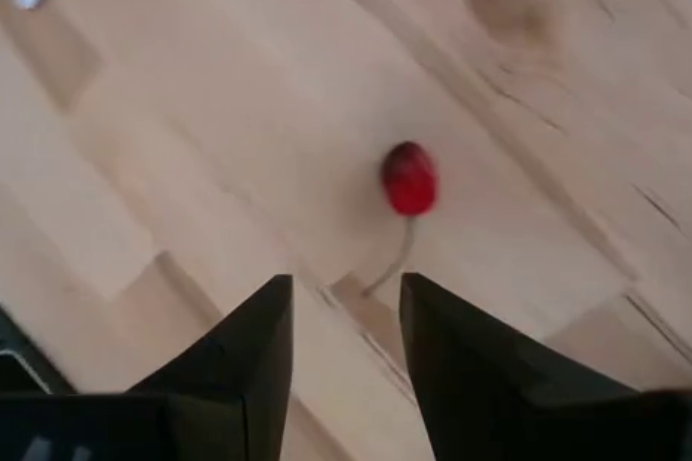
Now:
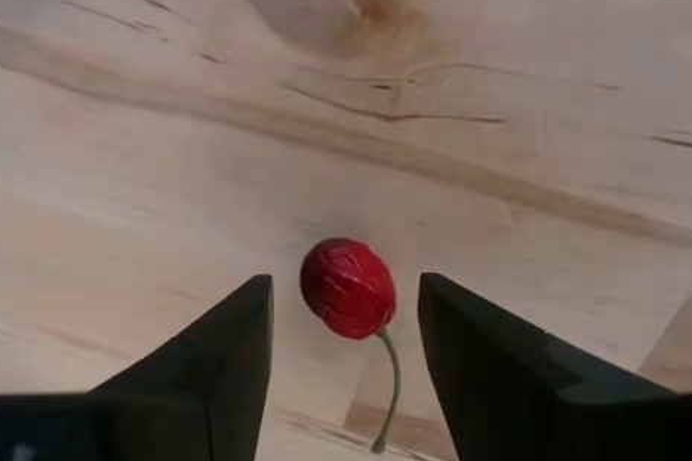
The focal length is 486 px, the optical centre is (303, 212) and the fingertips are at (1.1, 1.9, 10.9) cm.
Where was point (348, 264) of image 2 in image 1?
[413, 166]
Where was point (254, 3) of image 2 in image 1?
out of view
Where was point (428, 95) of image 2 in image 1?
[528, 90]
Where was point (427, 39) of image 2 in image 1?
[549, 57]
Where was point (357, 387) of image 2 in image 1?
[359, 264]
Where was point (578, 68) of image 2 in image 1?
[621, 123]
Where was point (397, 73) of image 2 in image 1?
[520, 67]
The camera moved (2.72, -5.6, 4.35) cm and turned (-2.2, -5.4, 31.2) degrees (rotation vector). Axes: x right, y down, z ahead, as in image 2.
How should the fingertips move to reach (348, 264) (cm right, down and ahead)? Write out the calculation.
In image 1: (413, 166)
Lens distortion: small
With the camera's turn undone = (413, 166) rotated by (2.2, 5.4, -31.2) degrees = (415, 82)
Parallax in y = 82 - 264 = -182 px
Pixels from centre = 82 - 212 = -130 px
Depth = (focal length * move down - pixels from centre * move ahead) / parallax = (486 * (-5.6) - (-130) * 4.35) / (-182) = (-2721.6 - (-565.5)) / (-182) = -2156.1 / (-182) = 11.8 cm
Right of the camera = (x - centre x) * depth / focal length = (348 - 303) * 11.8 / 486 = 1.1 cm
Down from the camera = (y - centre y) * depth / focal length = (264 - 212) * 11.8 / 486 = 1.3 cm
Offset = (right, down, depth) - fingertips = (1.1, 1.3, 11.8) - (1.1, 1.9, 10.9) = (0.0, -0.6, 0.9) cm
If I closed now, would that point be between the fingertips? maybe
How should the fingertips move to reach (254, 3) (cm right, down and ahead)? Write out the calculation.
In image 1: out of view, so can't triangulate
Estimated depth: about 10.3 cm
Right of the camera = (x - centre x) * depth / focal length = (254 - 303) * 10.3 / 486 = -1.0 cm
Down from the camera = (y - centre y) * depth / focal length = (3 - 212) * 10.3 / 486 = -4.4 cm
Offset = (right, down, depth) - fingertips = (-1.0, -4.4, 10.3) - (1.1, 1.9, 10.9) = (-2.1, -6.3, -0.6) cm
If I closed now, would that point be between the fingertips? no
